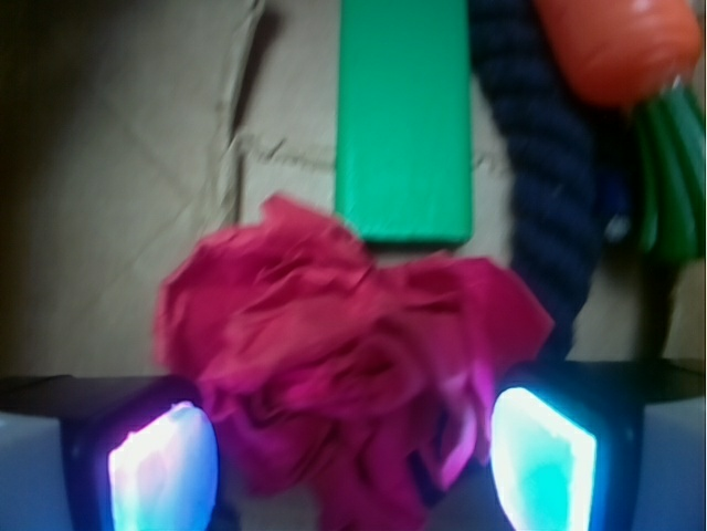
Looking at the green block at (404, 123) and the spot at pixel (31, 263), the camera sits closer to the green block at (404, 123).
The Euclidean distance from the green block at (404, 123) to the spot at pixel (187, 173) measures 57 mm.
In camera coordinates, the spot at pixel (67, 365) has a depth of 96 mm.
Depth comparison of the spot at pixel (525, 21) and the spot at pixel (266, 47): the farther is the spot at pixel (266, 47).
